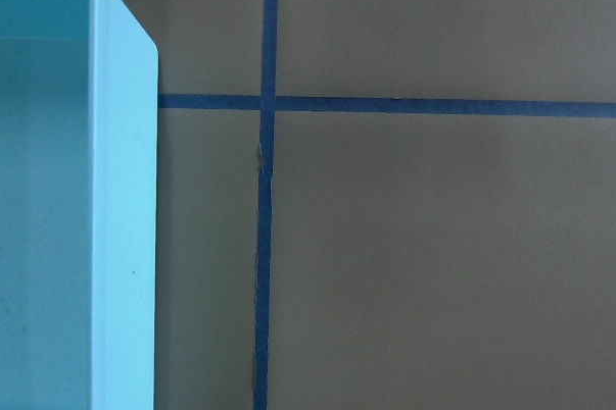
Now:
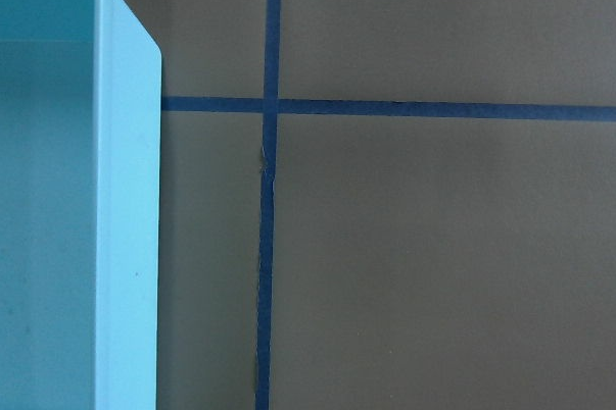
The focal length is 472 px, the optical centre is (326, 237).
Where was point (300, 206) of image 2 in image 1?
[298, 204]
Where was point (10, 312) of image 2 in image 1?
[7, 311]
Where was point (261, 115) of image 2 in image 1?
[258, 113]
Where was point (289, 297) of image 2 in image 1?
[287, 295]
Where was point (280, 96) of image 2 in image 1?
[277, 93]
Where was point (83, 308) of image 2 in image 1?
[80, 307]
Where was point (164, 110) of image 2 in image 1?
[162, 108]
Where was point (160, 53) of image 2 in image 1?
[157, 50]
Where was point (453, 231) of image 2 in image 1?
[451, 228]
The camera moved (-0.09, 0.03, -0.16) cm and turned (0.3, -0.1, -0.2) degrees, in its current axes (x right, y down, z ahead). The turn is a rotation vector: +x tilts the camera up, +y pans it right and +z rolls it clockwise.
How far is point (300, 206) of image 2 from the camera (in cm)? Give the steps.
Same point in image 1: (298, 204)
Lens distortion: small
Without the rotation = (298, 204) rotated by (-0.3, 0.1, 0.2) degrees = (299, 206)
Shift in x = 299 − 300 = -1 px, too small to triangulate
Depth by eye ≈ 33.9 cm
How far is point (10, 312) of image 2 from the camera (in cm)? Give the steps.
Same point in image 1: (7, 311)
Lens distortion: small
Without the rotation = (7, 311) rotated by (-0.3, 0.1, 0.2) degrees = (8, 312)
Shift in x = 8 − 10 = -2 px, too small to triangulate
Depth by eye ≈ 34.5 cm
